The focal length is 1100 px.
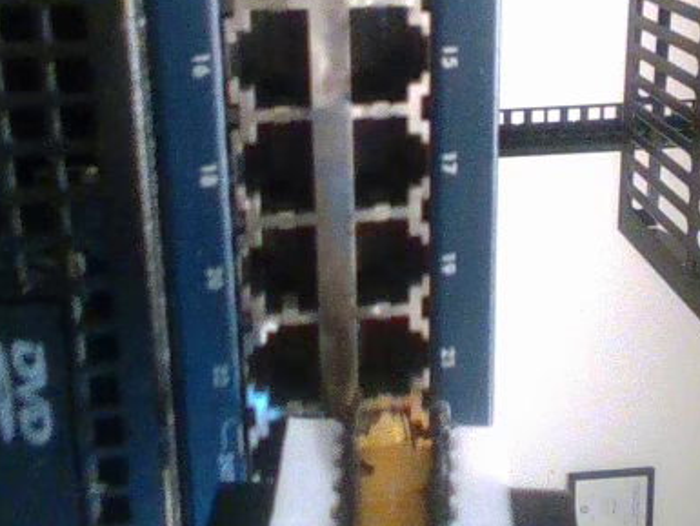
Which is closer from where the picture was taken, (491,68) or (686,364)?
(491,68)

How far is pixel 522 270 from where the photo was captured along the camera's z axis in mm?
3092

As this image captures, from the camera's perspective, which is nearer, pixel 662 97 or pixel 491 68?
pixel 491 68

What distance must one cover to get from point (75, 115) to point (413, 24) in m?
0.043

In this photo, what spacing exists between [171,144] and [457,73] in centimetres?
3.8

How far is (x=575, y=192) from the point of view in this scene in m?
2.990

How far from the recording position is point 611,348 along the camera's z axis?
3266 mm

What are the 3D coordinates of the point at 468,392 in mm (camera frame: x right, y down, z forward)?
(17, 19, 160)

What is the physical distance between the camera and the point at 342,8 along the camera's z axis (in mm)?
138

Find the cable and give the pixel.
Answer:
(390, 517)

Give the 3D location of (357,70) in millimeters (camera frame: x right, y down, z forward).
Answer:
(1, -25, 142)

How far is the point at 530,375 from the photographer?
3.260m

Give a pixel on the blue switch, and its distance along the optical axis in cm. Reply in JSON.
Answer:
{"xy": [471, 46], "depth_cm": 14.2}

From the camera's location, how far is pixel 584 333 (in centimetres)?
323.2

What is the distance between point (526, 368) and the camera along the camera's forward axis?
3.248m

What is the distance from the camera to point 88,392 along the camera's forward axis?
143mm

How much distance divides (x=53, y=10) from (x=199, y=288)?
4.2 centimetres

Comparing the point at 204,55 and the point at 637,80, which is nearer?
the point at 204,55
